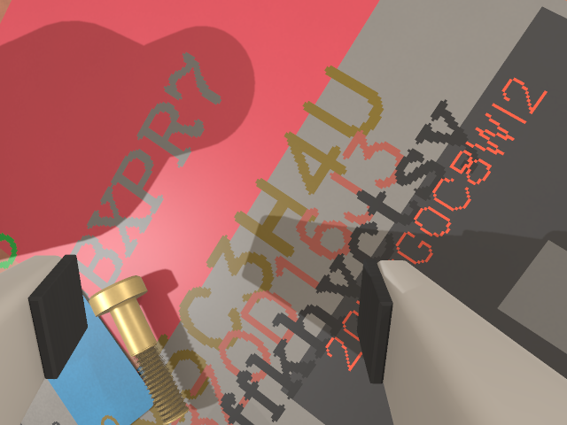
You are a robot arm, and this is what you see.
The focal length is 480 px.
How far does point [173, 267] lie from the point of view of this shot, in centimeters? Roughly 13.8 cm.
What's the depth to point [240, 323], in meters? 0.133 m from the camera.
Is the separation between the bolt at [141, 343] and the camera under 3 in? No.
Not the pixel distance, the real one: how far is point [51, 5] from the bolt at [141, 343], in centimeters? Around 10.5 cm, point to point.
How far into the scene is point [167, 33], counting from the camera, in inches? Roughly 5.4 in from the viewpoint.
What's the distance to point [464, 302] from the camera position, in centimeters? I'd estimate 11.9 cm.
